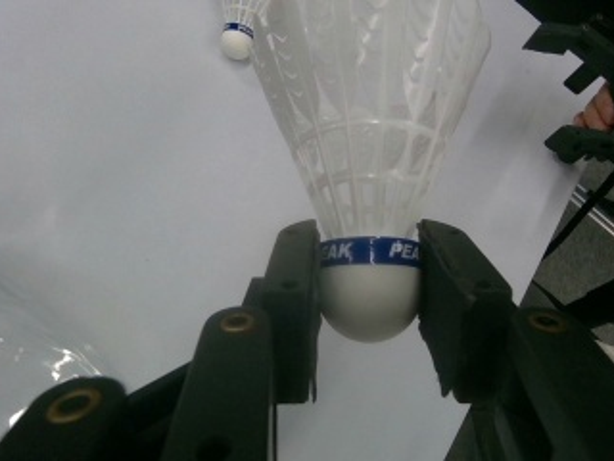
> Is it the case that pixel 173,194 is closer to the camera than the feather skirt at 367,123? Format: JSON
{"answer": false}
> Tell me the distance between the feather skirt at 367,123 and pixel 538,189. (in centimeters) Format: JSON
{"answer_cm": 38.1}
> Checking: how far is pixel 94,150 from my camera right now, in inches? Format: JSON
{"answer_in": 11.9}
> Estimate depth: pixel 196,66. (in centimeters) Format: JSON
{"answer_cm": 34.4}
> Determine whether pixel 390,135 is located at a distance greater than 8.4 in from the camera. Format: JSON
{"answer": false}
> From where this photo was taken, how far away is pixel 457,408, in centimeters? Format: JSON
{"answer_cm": 30.6}
